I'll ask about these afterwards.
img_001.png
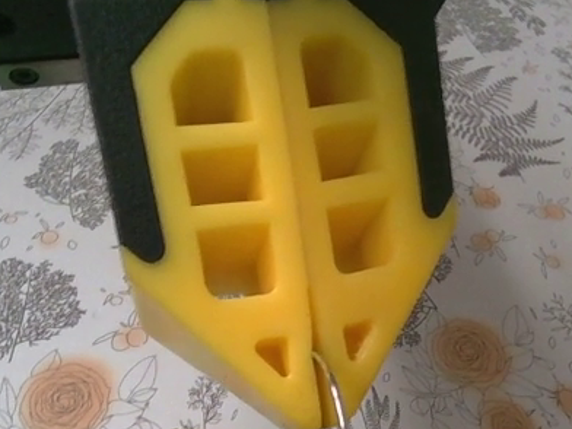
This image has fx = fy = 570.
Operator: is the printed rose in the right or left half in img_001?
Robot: Right.
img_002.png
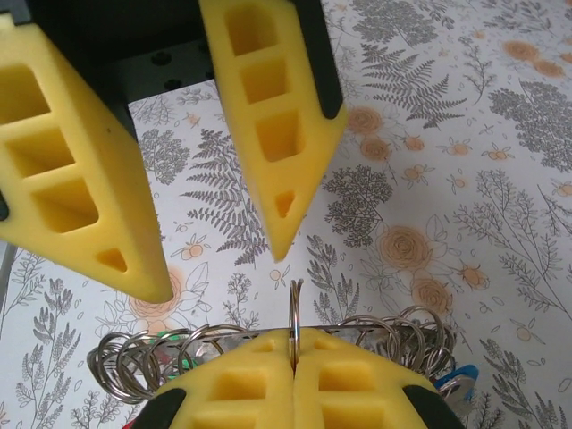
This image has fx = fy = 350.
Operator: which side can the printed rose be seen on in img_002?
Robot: Right.
